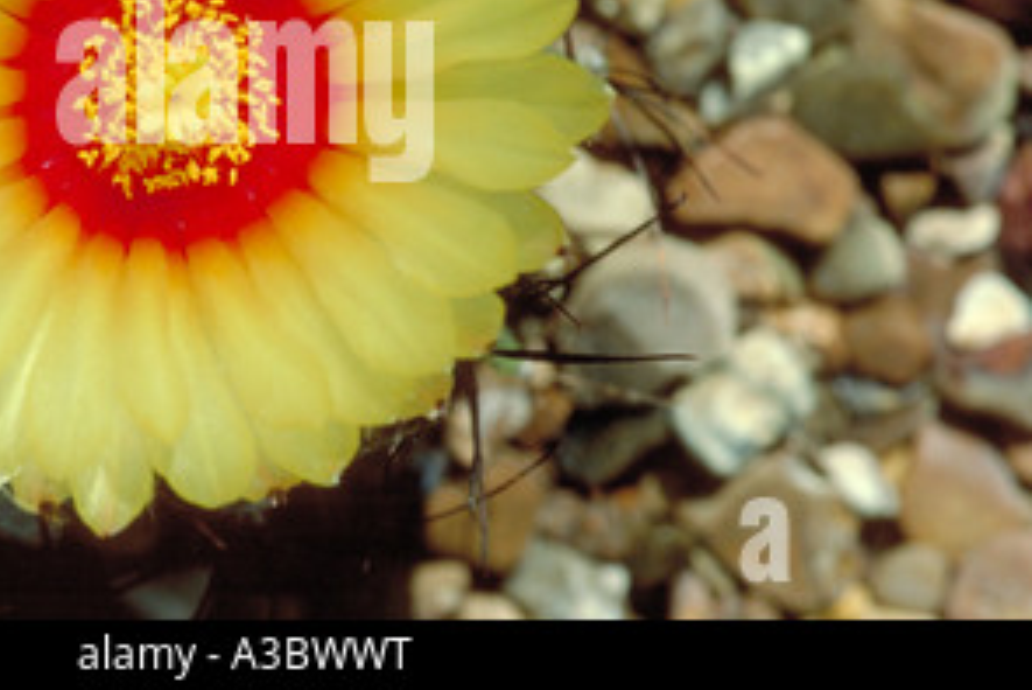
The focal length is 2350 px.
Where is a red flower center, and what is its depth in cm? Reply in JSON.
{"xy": [173, 89], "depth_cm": 17.8}
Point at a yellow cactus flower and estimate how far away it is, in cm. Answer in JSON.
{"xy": [159, 82], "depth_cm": 17.8}
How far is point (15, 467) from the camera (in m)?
0.17
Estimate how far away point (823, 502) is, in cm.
22.8
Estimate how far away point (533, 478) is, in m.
0.23
